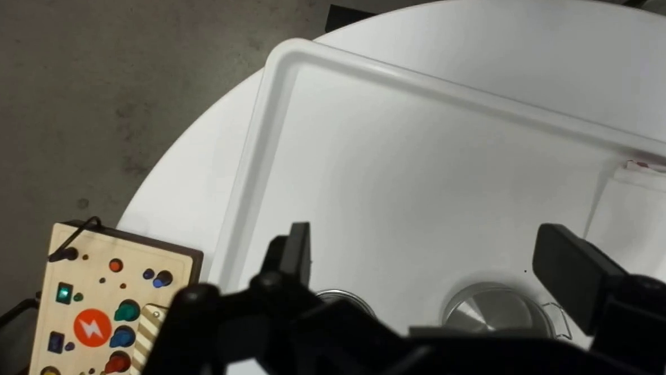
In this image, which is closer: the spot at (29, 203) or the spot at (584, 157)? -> spot at (584, 157)
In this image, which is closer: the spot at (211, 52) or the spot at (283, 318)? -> spot at (283, 318)
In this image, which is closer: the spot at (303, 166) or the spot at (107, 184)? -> spot at (303, 166)
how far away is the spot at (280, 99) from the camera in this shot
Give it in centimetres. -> 41.3
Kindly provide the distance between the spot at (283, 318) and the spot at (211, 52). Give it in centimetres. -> 116.9
